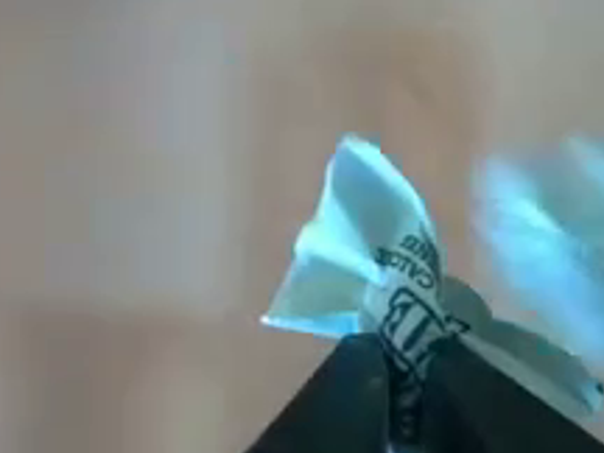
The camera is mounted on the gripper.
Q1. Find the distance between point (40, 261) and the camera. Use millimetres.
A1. 168

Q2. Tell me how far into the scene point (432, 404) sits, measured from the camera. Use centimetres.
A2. 9.1

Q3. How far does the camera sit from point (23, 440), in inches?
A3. 6.4

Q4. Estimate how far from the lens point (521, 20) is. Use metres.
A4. 0.159

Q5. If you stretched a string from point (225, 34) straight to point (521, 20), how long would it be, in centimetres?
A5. 5.4

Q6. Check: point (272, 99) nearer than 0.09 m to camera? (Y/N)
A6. N

